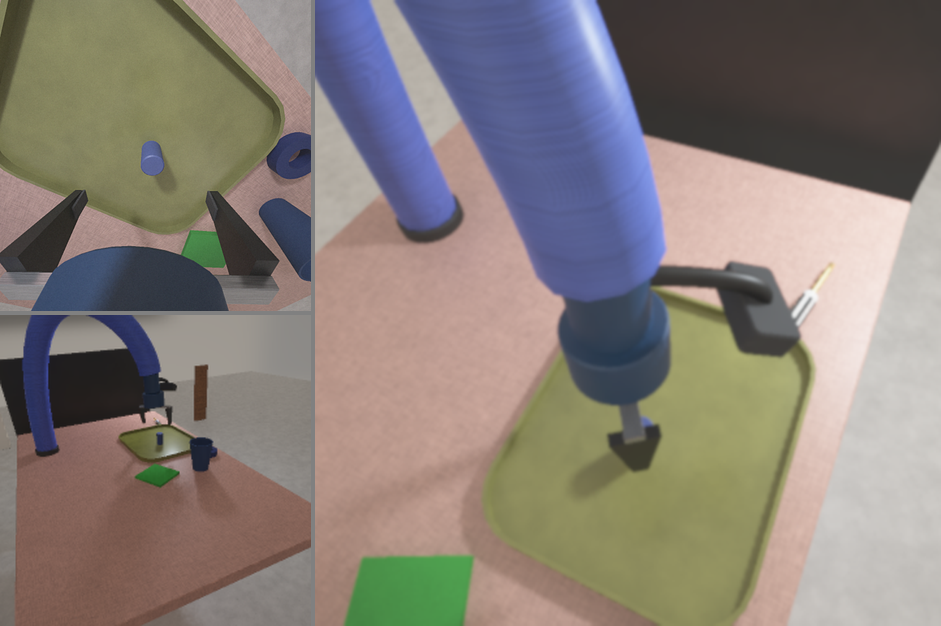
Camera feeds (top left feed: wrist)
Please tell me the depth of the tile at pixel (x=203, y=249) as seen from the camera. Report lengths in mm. ~305 mm
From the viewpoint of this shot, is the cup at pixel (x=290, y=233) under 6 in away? no
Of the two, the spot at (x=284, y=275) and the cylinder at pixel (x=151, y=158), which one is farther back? the spot at (x=284, y=275)
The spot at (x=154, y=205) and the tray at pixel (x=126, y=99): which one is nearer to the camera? the tray at pixel (x=126, y=99)
